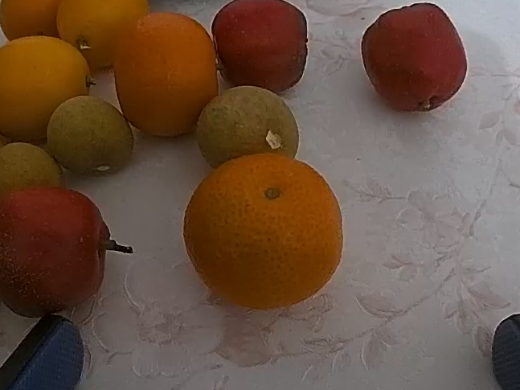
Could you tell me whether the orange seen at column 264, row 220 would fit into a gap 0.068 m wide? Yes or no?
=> yes
